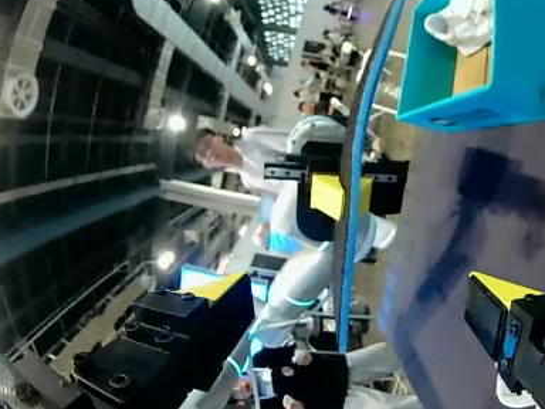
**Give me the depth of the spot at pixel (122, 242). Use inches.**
Somewhere near 213.0 inches.

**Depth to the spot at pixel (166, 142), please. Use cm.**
Looks like 633.4 centimeters.

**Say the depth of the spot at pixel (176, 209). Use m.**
Somewhere near 6.963 meters.

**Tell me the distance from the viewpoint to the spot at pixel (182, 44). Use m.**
It's roughly 5.486 meters from the lens.

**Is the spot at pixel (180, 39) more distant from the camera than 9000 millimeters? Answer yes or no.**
No

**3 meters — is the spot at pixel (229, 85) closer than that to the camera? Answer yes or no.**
No

